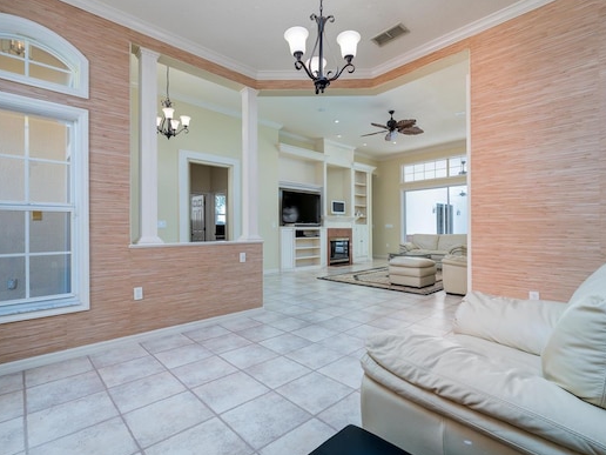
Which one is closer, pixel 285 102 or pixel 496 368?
pixel 496 368

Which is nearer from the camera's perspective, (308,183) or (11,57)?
(11,57)

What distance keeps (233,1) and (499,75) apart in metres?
2.60

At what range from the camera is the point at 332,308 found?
3958 millimetres

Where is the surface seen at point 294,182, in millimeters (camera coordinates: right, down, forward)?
(-205, -1123, 7690)

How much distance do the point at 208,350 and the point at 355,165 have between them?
739 centimetres

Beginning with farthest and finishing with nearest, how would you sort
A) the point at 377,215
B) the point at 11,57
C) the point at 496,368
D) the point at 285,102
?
1. the point at 377,215
2. the point at 285,102
3. the point at 11,57
4. the point at 496,368

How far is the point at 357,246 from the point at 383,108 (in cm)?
453

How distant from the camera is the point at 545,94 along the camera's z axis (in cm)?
267

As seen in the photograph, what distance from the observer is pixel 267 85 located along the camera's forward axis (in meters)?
3.96

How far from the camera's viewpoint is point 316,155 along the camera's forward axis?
25.7ft

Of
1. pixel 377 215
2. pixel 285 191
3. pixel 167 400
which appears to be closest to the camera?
pixel 167 400

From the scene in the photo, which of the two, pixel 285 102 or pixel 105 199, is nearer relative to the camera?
pixel 105 199

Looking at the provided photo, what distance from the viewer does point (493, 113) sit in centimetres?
299

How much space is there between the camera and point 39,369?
7.72ft

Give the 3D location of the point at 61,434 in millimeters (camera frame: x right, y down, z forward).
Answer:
(-1241, 1066, 1599)

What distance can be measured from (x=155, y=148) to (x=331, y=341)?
2576 mm

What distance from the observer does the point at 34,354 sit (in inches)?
94.6

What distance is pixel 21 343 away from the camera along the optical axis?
2.36 m

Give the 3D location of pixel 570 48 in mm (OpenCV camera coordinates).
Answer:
(2292, -1528, 2554)

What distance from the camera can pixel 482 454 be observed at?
0.82m

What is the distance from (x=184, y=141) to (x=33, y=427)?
4.59 m

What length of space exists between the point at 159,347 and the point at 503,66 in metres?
4.18
